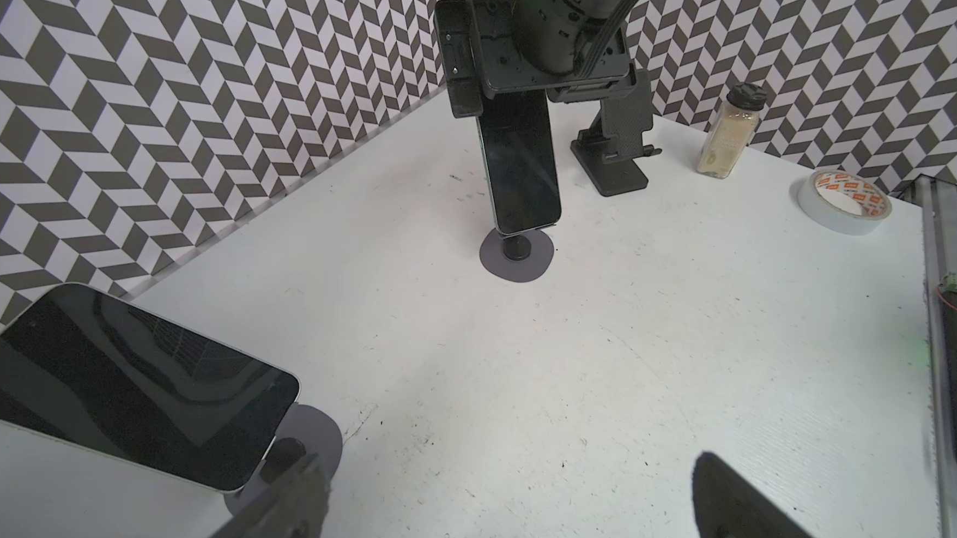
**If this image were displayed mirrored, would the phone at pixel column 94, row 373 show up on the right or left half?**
Right.

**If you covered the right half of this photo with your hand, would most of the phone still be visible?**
Yes.

